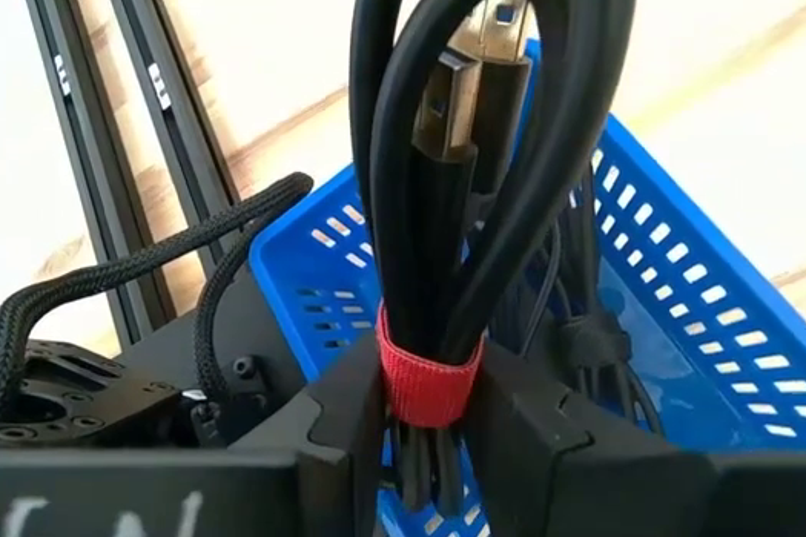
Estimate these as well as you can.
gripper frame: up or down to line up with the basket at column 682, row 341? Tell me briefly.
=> Go down.
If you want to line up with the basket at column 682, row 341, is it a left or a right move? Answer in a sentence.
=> To center on the basket at column 682, row 341, the arm must translate right.
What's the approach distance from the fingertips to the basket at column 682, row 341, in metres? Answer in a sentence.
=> Moving straight along its axis, the tool tip reaches the level of the basket at column 682, row 341 after 0.049 m.
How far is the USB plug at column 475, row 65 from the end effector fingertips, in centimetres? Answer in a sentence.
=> The distance from the fingertips to the USB plug at column 475, row 65 is 6.2 cm.
